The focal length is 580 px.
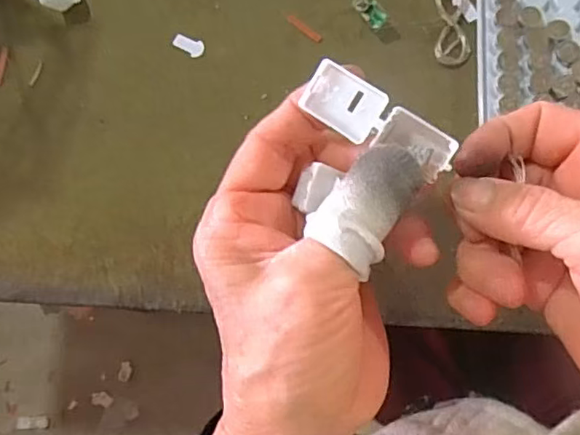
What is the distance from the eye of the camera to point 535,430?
12.08 inches

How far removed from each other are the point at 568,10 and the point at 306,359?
0.758 ft

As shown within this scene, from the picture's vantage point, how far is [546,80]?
28.5 cm

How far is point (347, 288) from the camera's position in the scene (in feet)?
0.614

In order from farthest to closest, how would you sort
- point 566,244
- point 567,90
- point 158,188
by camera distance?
point 158,188
point 567,90
point 566,244

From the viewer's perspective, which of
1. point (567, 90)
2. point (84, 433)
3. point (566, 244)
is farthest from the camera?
point (84, 433)

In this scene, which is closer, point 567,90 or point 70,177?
point 567,90

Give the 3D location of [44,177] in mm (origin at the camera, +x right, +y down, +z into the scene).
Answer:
(-133, -22, 319)

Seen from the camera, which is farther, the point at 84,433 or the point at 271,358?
the point at 84,433

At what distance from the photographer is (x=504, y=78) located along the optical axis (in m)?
0.290

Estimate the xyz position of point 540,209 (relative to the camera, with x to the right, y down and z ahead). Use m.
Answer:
(0.083, -0.003, 0.190)

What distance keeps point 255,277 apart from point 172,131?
0.144m

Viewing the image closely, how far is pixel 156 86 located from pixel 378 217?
0.177m

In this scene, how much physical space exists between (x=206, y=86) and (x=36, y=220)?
0.117 meters

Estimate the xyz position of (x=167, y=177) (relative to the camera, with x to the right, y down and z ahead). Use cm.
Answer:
(-6.6, -2.1, 31.4)

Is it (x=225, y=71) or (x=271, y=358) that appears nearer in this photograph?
(x=271, y=358)

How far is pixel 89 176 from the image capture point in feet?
1.039

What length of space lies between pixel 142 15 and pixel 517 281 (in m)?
0.242

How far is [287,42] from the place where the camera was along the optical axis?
31.2 centimetres

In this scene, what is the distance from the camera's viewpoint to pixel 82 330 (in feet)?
3.429

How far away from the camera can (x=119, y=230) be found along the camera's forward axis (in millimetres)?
314

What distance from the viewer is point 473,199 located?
0.689ft

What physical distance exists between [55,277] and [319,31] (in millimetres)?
192
